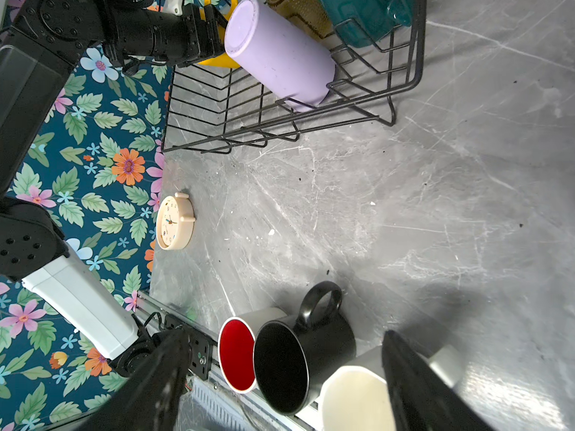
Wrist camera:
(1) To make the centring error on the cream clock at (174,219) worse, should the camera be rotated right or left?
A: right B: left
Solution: A: right
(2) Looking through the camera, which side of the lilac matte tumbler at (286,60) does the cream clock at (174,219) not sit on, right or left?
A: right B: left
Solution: A: right
